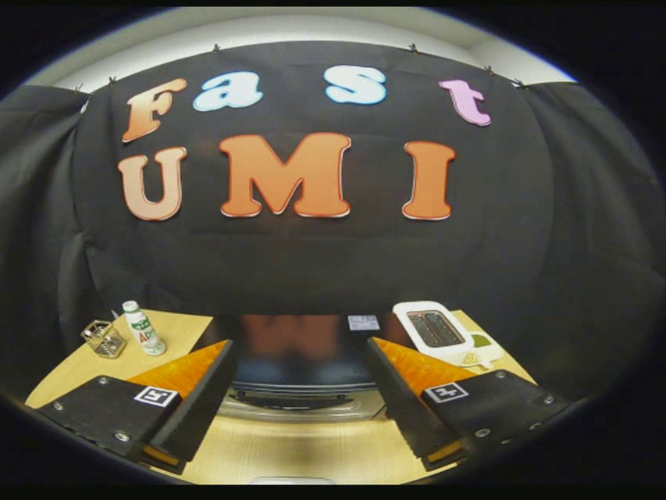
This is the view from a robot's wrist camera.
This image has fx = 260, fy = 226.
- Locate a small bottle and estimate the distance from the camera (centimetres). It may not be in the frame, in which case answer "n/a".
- (143, 329), 46.2 cm
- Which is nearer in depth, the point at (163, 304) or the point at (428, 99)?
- the point at (428, 99)
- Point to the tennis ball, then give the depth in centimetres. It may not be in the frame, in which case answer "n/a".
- n/a
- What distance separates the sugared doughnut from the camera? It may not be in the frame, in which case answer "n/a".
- n/a
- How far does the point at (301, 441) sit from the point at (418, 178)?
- about 83.6 cm
